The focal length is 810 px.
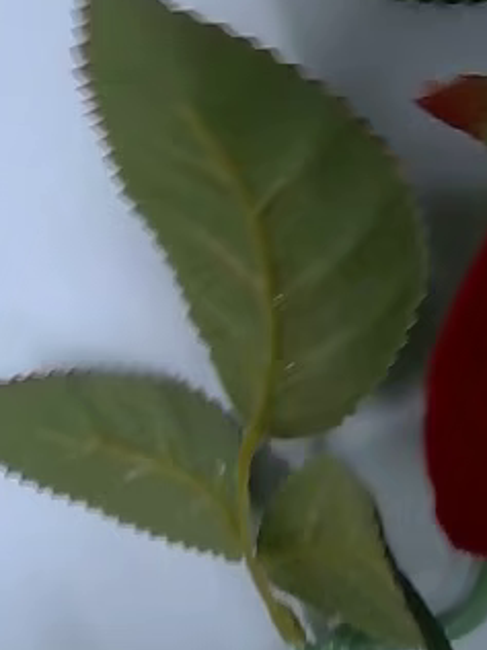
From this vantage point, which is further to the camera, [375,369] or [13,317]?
[13,317]

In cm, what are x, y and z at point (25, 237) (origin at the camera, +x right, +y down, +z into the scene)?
(-3.8, -1.5, 14.1)

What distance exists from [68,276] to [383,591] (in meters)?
0.074

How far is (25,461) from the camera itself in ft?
0.496

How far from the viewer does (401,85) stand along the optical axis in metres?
0.111

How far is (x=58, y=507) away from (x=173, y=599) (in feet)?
0.095

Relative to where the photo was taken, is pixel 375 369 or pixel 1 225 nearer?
pixel 375 369

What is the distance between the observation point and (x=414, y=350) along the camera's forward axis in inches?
4.79

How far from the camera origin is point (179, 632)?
15.7 centimetres

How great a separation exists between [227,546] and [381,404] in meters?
0.039

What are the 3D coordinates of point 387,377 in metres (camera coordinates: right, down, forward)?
(0.022, 0.008, 0.124)

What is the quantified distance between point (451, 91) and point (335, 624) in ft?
0.302

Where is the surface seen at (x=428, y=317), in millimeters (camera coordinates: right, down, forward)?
(27, -1, 120)

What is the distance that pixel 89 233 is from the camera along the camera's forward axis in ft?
0.447

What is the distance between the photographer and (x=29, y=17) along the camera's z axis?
5.05 inches

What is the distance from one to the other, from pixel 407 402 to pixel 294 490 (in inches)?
0.94

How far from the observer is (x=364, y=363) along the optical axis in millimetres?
112

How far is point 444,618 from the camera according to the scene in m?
0.134

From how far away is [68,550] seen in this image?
0.161 meters

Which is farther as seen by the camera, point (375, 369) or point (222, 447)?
point (222, 447)

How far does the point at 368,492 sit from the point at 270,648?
0.042 metres
